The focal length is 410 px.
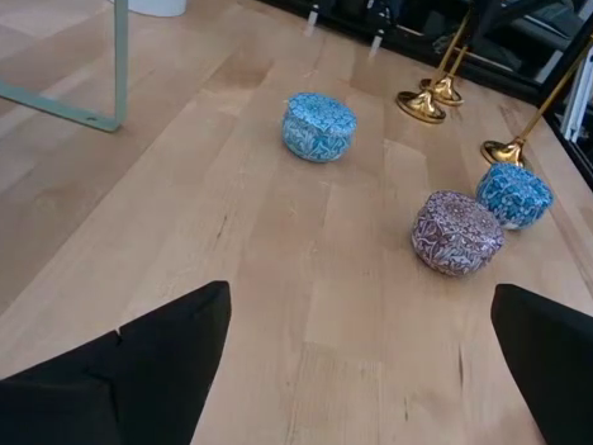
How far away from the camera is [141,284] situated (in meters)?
0.229

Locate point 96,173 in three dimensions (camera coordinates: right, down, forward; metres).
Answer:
(-0.133, -0.033, 0.282)

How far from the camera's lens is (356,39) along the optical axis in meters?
0.664

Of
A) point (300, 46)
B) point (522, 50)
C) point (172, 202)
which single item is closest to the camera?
point (172, 202)

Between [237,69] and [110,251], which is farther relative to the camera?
[237,69]

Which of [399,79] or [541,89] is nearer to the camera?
[399,79]

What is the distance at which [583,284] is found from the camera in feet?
1.139

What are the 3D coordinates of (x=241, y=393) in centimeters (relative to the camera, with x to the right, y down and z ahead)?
(-2.6, 8.3, 20.0)

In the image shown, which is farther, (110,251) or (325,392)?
(110,251)

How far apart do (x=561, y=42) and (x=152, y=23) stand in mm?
873

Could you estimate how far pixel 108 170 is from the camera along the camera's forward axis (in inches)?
11.32

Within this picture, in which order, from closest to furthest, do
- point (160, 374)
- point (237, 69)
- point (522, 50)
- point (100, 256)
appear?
point (160, 374) → point (100, 256) → point (237, 69) → point (522, 50)

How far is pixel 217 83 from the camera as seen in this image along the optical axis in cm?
42.3

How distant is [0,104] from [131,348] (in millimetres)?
320

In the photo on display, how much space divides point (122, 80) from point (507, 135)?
48.9 cm

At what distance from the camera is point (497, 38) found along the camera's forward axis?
0.944 metres

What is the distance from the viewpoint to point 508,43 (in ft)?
3.073

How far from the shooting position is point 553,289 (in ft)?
1.082

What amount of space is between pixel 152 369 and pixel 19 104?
0.321 metres

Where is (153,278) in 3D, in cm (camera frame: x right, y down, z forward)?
(-7.9, 3.1, 23.5)

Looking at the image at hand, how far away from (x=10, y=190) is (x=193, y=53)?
0.885ft

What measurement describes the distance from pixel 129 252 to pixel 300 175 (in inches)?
6.06

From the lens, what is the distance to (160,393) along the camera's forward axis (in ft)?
0.241
